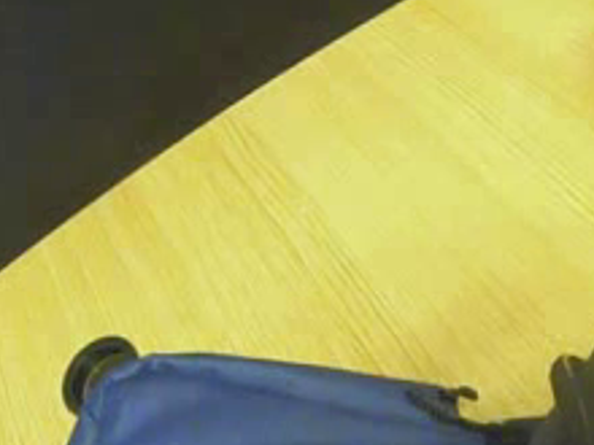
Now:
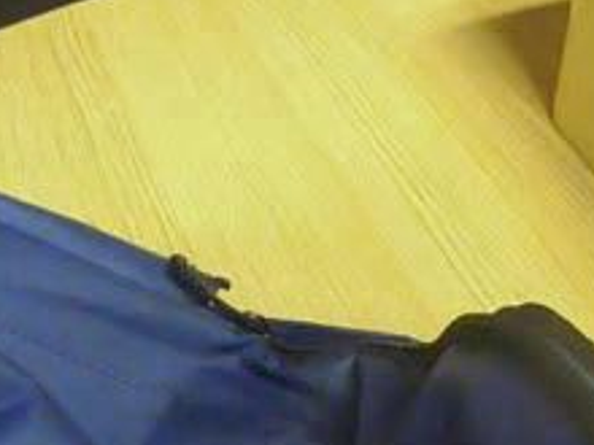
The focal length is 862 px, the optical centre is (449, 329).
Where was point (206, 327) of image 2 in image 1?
[457, 443]
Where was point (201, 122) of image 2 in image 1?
[393, 207]
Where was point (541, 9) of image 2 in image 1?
out of view
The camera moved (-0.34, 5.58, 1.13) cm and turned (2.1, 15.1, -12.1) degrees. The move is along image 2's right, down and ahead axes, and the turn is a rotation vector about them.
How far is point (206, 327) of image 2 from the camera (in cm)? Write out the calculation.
In image 1: (457, 443)
Lens distortion: too large to triangulate
Depth: about 32.0 cm
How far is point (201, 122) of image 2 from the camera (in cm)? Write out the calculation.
In image 1: (393, 207)
Lens distortion: too large to triangulate
Depth: about 49.8 cm
